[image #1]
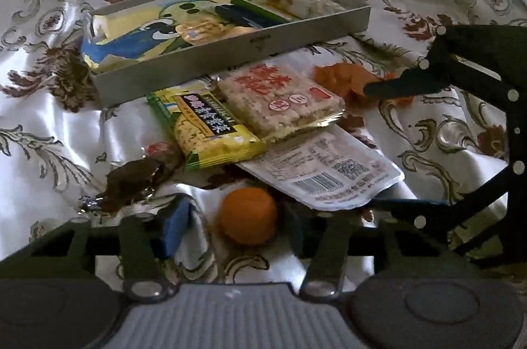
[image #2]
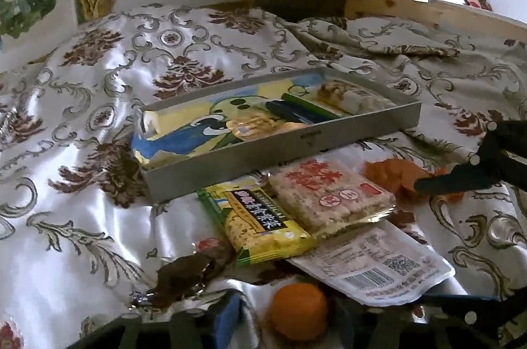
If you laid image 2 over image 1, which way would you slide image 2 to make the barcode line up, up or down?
up

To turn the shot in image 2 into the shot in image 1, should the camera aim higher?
no

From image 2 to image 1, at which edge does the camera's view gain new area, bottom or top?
bottom

